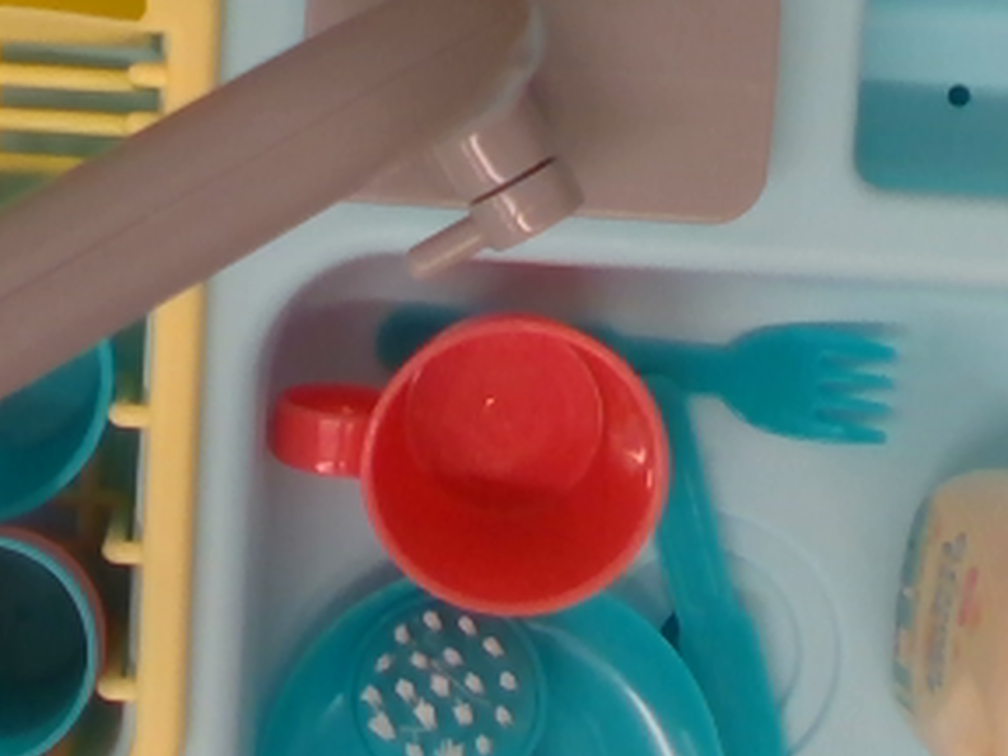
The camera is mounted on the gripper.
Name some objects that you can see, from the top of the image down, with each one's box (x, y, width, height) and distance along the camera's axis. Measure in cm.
teal fork: [378, 304, 518, 140]; 44.8 cm
red cup: [270, 315, 398, 301]; 44.8 cm

